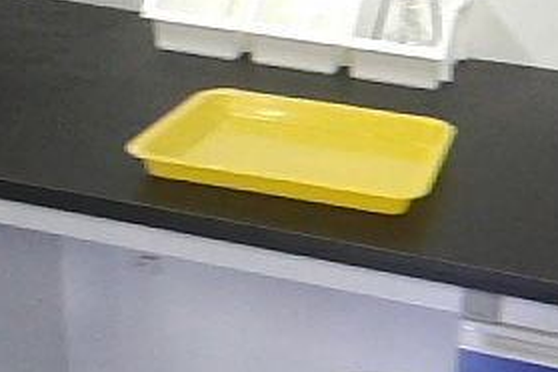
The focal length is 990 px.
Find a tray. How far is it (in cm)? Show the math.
Pixel: (333, 153)
Edge pixels: (152, 125), (438, 170)
Size in the image = √((438 - 152)² + (170 - 125)²) = 290 px
Physical size ≈ 33.2 cm
Distance = focal length · physical size / size in the image = 990 · 33.2 / 290 = 113.3 cm
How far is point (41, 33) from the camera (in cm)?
156.9
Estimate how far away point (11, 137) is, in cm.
115.1
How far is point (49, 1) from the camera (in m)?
1.763
